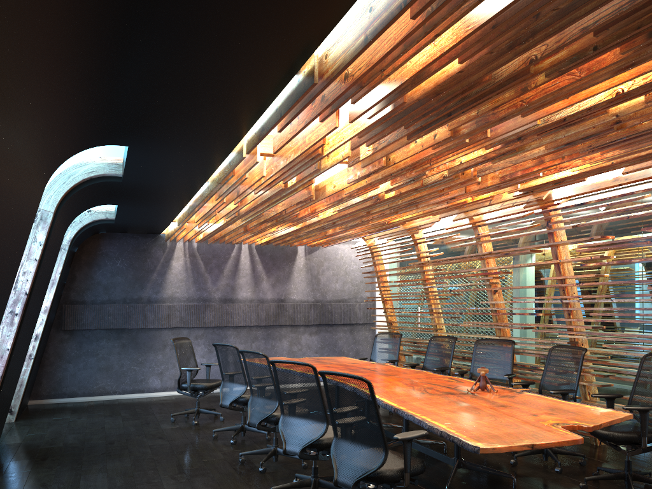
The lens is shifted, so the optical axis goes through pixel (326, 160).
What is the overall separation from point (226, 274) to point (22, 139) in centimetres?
834

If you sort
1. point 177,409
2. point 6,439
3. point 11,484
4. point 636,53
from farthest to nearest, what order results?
point 177,409, point 6,439, point 11,484, point 636,53

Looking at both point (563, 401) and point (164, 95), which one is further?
point (563, 401)

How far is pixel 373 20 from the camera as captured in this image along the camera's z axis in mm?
2867

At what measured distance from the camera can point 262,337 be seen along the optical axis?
37.1ft

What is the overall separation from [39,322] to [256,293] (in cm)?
418

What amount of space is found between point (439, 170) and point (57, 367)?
26.7ft

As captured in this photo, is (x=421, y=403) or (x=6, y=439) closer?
(x=421, y=403)

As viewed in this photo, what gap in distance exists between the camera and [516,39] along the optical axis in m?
2.92

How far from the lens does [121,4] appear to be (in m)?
2.80

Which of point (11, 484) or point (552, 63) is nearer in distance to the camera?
point (552, 63)

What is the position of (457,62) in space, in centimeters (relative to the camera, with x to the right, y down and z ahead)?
(77, -58, 326)

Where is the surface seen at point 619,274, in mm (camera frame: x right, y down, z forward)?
(3688, 1434, 7024)

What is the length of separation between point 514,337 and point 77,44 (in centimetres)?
640

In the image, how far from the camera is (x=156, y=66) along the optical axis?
3.48 metres

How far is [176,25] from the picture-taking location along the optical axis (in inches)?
118

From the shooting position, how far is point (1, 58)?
99.0 inches

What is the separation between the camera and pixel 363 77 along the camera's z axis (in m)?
3.41

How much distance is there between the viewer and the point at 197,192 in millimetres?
6973

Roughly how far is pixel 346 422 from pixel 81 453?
4031mm

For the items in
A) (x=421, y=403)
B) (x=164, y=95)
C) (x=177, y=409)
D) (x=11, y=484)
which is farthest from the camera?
(x=177, y=409)

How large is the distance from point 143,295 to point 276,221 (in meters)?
3.89

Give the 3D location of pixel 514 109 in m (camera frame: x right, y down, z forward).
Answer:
(1.29, -0.35, 3.82)
